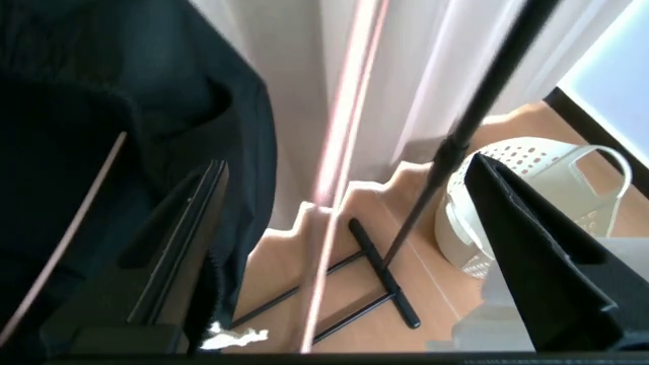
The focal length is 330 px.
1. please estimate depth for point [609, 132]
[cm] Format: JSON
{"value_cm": 121.9}
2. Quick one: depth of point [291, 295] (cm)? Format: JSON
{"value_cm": 116.2}
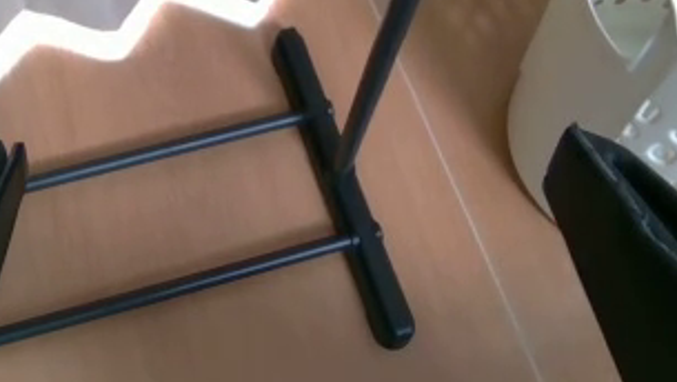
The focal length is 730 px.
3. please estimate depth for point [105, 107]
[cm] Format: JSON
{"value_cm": 88.5}
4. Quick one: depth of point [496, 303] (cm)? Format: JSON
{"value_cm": 84.6}
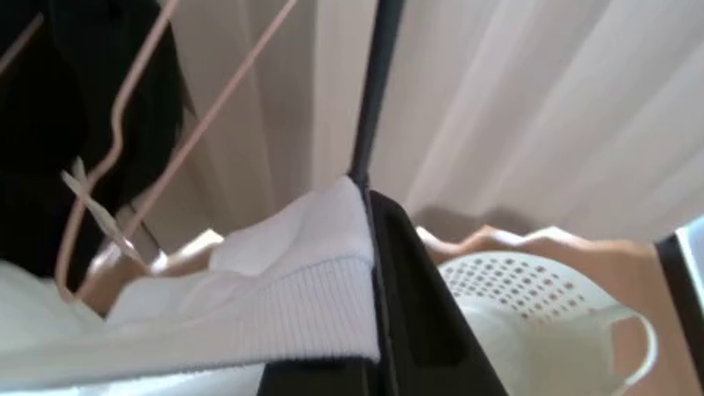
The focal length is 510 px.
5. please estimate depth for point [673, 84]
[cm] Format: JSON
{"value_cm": 90.3}
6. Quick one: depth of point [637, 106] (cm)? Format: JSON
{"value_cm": 95.8}
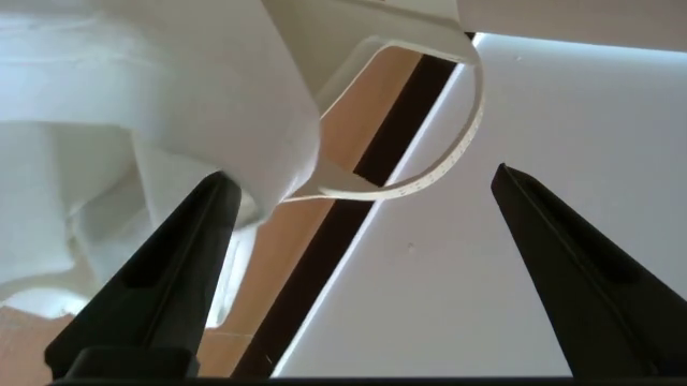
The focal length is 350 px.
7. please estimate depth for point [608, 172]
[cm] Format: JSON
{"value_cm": 49.0}
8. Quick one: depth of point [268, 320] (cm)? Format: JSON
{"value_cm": 74.2}
